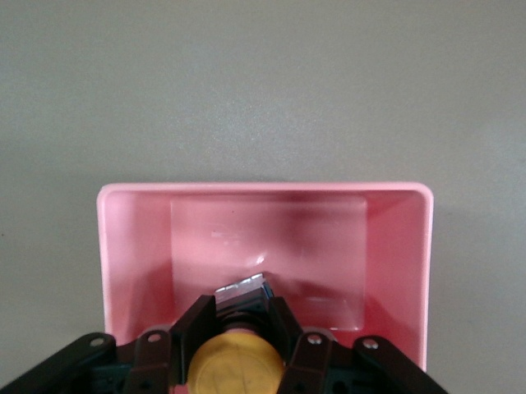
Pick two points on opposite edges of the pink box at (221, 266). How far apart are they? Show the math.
True size ≈ 14.4 cm
Edges: (101, 261), (427, 276)
Size in the image = √((427 − 101)² + (276 − 261)²) = 326 px
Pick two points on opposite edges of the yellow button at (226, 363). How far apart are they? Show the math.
True size ≈ 3.4 cm
Edges: (191, 363), (283, 363)
Size in the image = 283 − 191 = 92 px
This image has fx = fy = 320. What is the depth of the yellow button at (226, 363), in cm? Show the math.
Depth = focal length × true size ÷ size in the image = 320 × 3.4 ÷ 92 = 11.8 cm
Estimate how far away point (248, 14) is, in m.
0.20
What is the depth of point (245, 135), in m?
0.20
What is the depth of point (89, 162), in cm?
20.9
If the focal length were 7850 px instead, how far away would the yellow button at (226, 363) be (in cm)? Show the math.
Depth = focal length × true size ÷ size in the image = 7850 × 3.4 ÷ 92 = 290.1 cm
